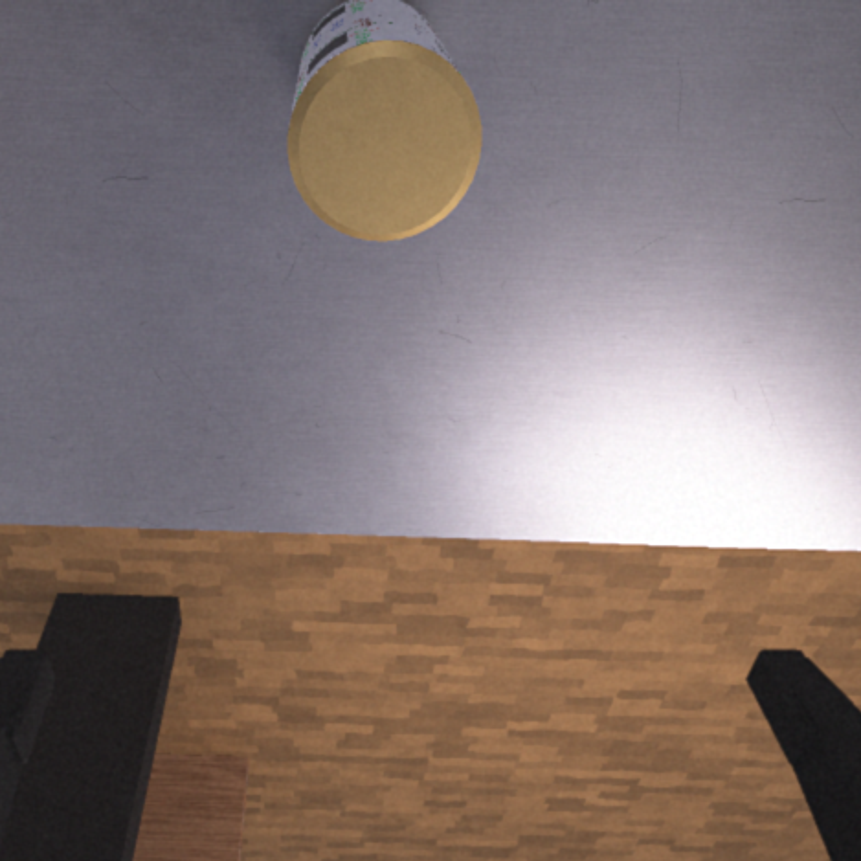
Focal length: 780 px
Which way, and how far, should the hand shift sideways to be centered on the spot at pixel (294, 336)? A rough figure will do.
0.03 metres to the left
distance left right from fingers to the spot at pixel (522, 156)? A rough figure will do.
0.08 metres to the right
Is the gripper lined up with the can located at (380, 123) to within 0.017 metres? Write 1 for yes and 0 for no.
0
